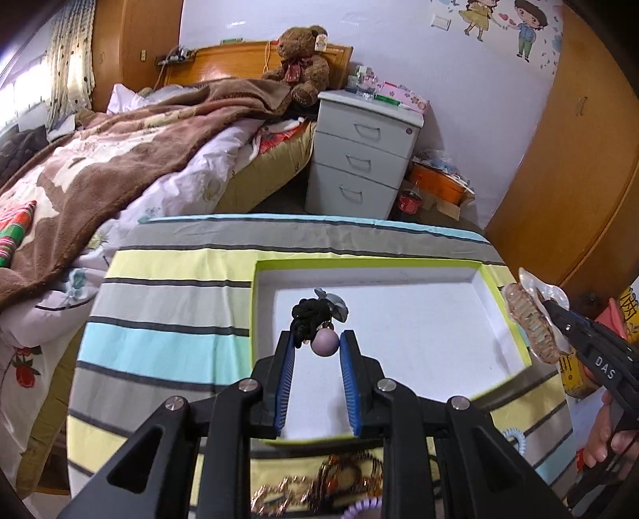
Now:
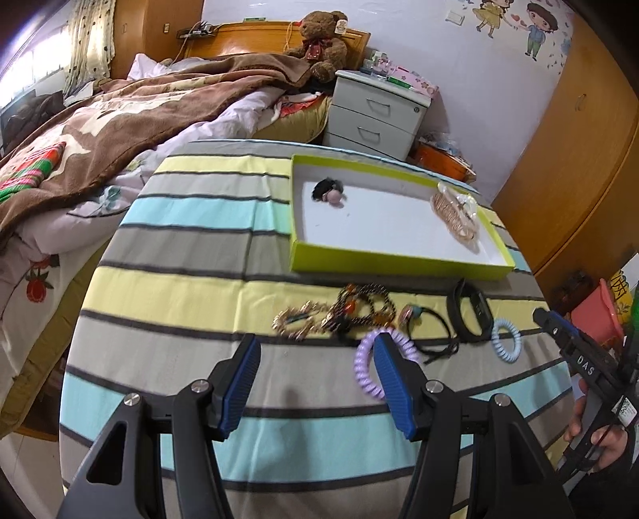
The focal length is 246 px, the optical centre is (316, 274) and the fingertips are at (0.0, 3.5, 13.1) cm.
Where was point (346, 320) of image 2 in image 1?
[327, 497]
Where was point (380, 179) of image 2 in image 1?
[375, 271]
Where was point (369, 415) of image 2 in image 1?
out of view
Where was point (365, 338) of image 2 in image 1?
[351, 506]
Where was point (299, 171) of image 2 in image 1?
[268, 276]
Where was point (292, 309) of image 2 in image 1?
[269, 488]
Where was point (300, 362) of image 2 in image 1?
out of view
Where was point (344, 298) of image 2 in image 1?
[325, 472]
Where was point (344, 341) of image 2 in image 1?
[328, 510]
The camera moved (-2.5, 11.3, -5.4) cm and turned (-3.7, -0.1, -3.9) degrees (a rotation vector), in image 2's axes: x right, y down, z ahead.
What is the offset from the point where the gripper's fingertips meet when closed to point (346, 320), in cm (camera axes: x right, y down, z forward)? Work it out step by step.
Match in image 1: (327, 497)
Lens distortion: too large to triangulate
Depth ~ 17.7 cm
Right of the camera = (x - centre x) * depth / focal length = (346 - 316) * 17.7 / 246 = 2.2 cm
Down from the camera = (y - centre y) * depth / focal length = (320 - 274) * 17.7 / 246 = 3.3 cm
Offset = (right, down, depth) - fingertips = (2.2, 3.3, 17.7) - (0.0, 3.5, 13.1) = (2.2, -0.2, 4.6) cm
Between the fingers? no
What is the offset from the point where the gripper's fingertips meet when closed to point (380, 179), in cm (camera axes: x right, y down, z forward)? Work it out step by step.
Match in image 1: (375, 271)
Lens distortion: too large to triangulate
Depth ~ 30.3 cm
Right of the camera ~ 8.6 cm
Down from the camera ~ -12.7 cm
Offset = (right, down, depth) - fingertips = (8.6, -12.7, 30.3) - (0.0, 3.5, 13.1) = (8.6, -16.2, 17.2) cm
Between the fingers? no
